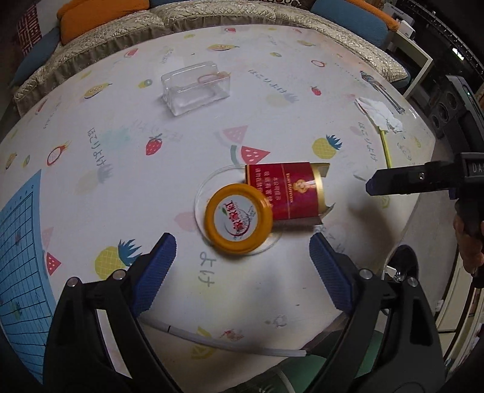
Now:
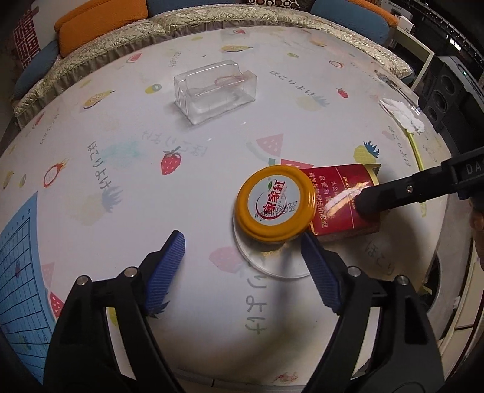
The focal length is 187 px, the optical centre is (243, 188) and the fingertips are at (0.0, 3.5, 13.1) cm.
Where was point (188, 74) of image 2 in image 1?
[172, 74]
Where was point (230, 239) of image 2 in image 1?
[191, 207]
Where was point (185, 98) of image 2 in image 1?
[169, 94]
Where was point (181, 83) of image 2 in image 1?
[167, 81]
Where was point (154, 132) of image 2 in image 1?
[142, 121]
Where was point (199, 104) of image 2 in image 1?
[181, 99]
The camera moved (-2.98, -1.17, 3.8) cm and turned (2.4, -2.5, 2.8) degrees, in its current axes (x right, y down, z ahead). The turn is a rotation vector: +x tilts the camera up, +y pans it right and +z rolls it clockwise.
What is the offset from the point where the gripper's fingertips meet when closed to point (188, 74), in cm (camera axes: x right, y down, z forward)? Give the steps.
Match in image 1: (172, 74)
Lens distortion: too large to triangulate
Depth by eye ≈ 17.6 cm
Right of the camera ≈ -6.1 cm
Down from the camera ≈ -12.8 cm
Offset = (right, down, depth) − fingertips = (-6.1, -12.8, 17.6) − (0.0, 3.5, 13.1) = (-6.1, -16.3, 4.5) cm
Between the fingers? no
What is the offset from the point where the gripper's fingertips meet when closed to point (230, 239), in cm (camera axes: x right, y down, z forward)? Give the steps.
Match in image 1: (191, 207)
Lens distortion: small
With the camera's turn undone = (191, 207) rotated by (-2.4, 2.5, -2.8) degrees = (201, 217)
Disparity in x = 201 − 230 = -29 px
Pixels from centre = 201 − 243 = -42 px
Depth = (focal length × move right − pixels from centre × move ahead) ÷ disparity = (187 × (-2.98) − (-42) × 3.8) ÷ (-29) = (-557.26 − (-159.6)) ÷ (-29) = -397.66 ÷ (-29) = 13.7 cm
Right of the camera = (x − centre x) × depth ÷ focal length = (230 − 243) × 13.7 ÷ 187 = -1.0 cm
Down from the camera = (y − centre y) × depth ÷ focal length = (239 − 188) × 13.7 ÷ 187 = 3.7 cm
Offset = (right, down, depth) − fingertips = (-1.0, 3.7, 13.7) − (0.0, 3.5, 13.1) = (-1.0, 0.2, 0.6) cm
Between the fingers? maybe
